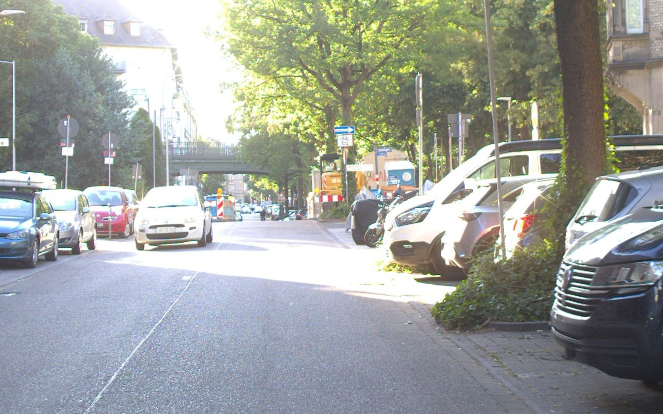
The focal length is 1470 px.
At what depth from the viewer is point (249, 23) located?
179ft

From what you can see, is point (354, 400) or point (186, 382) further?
point (186, 382)

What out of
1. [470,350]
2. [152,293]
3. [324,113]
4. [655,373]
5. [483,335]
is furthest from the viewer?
[324,113]

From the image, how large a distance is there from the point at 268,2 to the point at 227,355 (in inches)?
1576

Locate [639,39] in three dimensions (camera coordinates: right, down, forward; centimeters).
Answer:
(862, -466, 4118)

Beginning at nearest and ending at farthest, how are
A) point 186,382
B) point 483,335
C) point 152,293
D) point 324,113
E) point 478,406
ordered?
point 478,406 < point 186,382 < point 483,335 < point 152,293 < point 324,113

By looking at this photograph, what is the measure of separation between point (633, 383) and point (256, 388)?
3068mm

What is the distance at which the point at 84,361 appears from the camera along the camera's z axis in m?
12.7

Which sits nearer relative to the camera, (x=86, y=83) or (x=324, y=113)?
(x=324, y=113)

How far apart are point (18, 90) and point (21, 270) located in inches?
1770

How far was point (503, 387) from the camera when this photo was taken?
11243 millimetres

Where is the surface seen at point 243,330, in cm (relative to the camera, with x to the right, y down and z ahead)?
(-91, 128, 1534)

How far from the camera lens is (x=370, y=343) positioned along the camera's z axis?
45.8ft

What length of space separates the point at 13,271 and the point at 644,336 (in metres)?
19.1

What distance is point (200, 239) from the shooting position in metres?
34.9

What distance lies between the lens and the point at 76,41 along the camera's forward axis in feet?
237

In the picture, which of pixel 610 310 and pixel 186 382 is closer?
pixel 610 310

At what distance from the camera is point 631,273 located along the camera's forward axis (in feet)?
30.9

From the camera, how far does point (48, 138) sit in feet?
235

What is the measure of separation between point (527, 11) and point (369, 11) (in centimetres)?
1200

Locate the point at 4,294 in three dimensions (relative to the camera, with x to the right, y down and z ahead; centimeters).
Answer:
(-488, 130, 2181)

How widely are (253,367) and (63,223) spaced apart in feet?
60.3

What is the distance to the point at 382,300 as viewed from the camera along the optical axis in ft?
63.1
